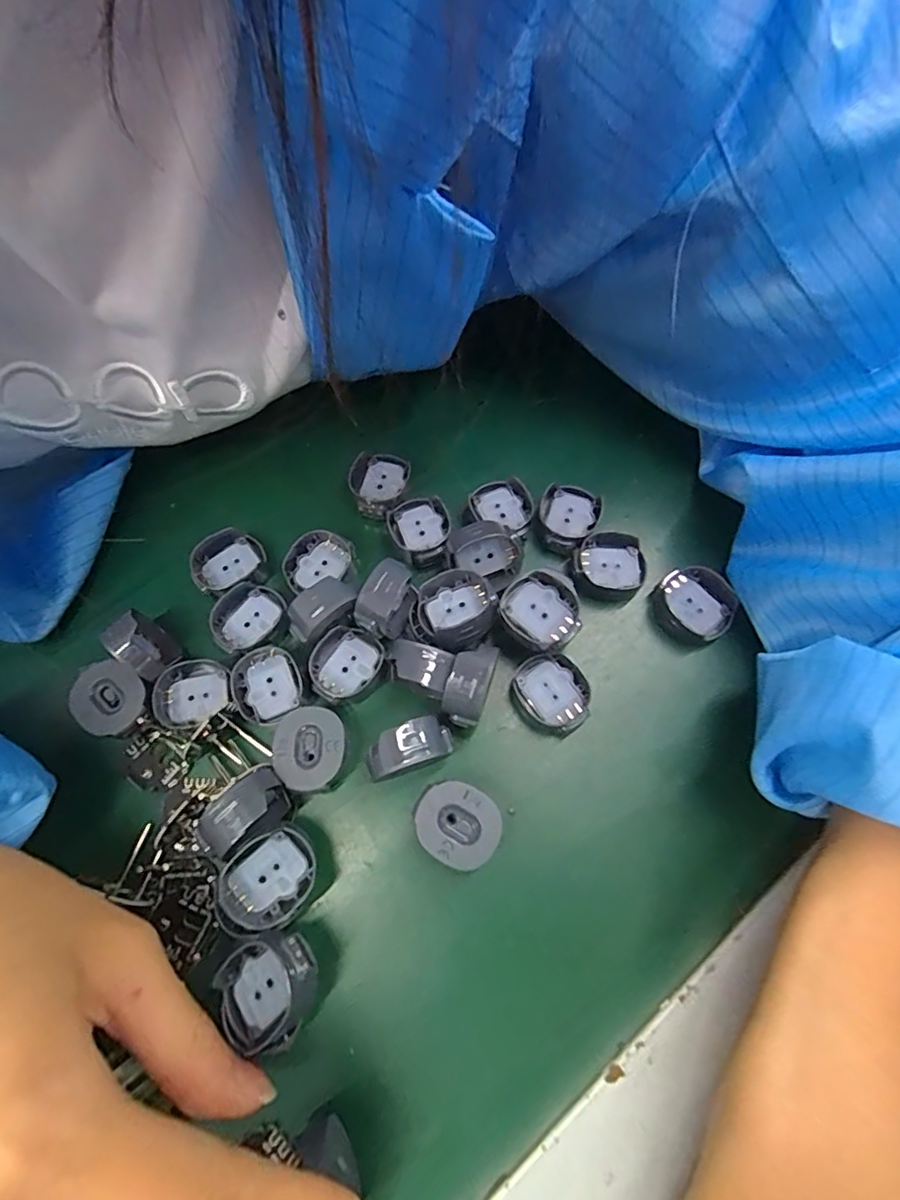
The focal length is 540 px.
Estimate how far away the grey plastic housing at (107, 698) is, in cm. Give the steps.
Edge pixels: (108, 659), (108, 737)
Physical size: about 2.9 cm
Apparent size = 737 - 659 = 78 px
Depth = focal length * physical size / apparent size = 540 * 2.9 / 78 = 20.1 cm
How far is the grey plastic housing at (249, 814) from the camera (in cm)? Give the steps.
Edge pixels: (198, 844), (283, 785)
Physical size: about 3.4 cm
Apparent size = sqrt((283 - 198)^2 + (844 - 785)^2) = 103 px
Depth = focal length * physical size / apparent size = 540 * 3.4 / 103 = 17.8 cm
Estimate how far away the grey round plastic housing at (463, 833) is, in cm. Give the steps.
Edge pixels: (458, 781), (458, 873)
Physical size: about 3.1 cm
Apparent size = 873 - 781 = 92 px
Depth = focal length * physical size / apparent size = 540 * 3.1 / 92 = 18.2 cm
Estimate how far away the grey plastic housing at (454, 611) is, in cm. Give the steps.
Edge pixels: (411, 611), (496, 611)
Physical size: about 3.1 cm
Apparent size = 496 - 411 = 85 px
Depth = focal length * physical size / apparent size = 540 * 3.1 / 85 = 19.7 cm
